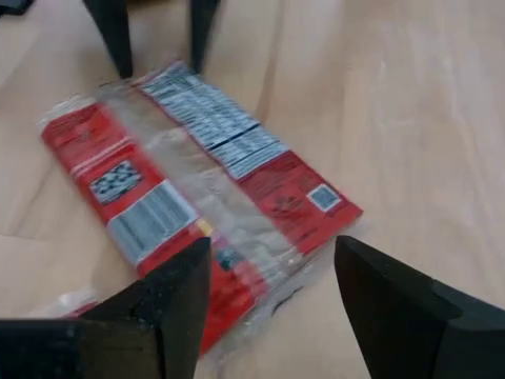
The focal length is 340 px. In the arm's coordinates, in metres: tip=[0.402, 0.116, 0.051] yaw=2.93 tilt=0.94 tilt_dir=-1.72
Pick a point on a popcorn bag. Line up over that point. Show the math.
Popcorn bag: at (185, 174)
Spot straight below the gripper: (272, 291)
Offset right in the image ≈ -0.043 m
Offset up in the image ≈ 0.061 m
Image right, in the arm's axes = (cos(yaw), sin(yaw)) = (cos(2.93), sin(2.93)) = (-0.978, 0.210)
Image up, in the arm's axes = (-sin(yaw), cos(yaw)) = (-0.210, -0.978)
Move = offset right × image right + offset up × image up = -0.043 × (-0.978, 0.210) + 0.061 × (-0.210, -0.978) = (0.029, -0.069) m
Goal = tip + move = (0.402, 0.116) + (0.029, -0.069) = (0.431, 0.047) m
Length of the move = √(0.029² + (-0.069)²) = 0.075 m
Lined up before moving (within 0.02 m)? 0.075 ≥ 0.02, so no
